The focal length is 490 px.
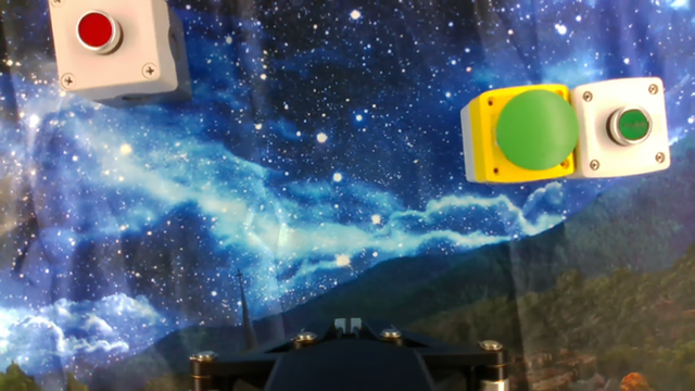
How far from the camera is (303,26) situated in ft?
1.462

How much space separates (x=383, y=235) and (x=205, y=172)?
0.568 ft

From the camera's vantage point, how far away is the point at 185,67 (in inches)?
16.91

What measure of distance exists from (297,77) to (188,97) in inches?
3.90

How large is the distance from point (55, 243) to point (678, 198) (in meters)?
0.574

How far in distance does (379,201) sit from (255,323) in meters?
0.160

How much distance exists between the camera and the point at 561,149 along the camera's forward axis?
0.365 m

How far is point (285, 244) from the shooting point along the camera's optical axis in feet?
1.480

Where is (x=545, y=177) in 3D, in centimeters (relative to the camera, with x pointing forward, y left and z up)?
(39.0, -15.4, 2.0)

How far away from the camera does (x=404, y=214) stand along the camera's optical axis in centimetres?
45.1

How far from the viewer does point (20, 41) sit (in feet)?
1.447

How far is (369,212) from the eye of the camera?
1.479ft

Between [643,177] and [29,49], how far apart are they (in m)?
0.571

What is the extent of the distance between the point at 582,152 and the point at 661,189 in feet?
0.426

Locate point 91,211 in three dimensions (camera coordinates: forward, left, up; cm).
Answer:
(44.9, 23.7, -0.8)

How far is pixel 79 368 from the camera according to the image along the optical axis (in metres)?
0.452

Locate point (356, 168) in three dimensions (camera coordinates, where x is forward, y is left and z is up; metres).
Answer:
(0.450, -0.005, 0.031)

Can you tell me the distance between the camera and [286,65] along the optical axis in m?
0.446
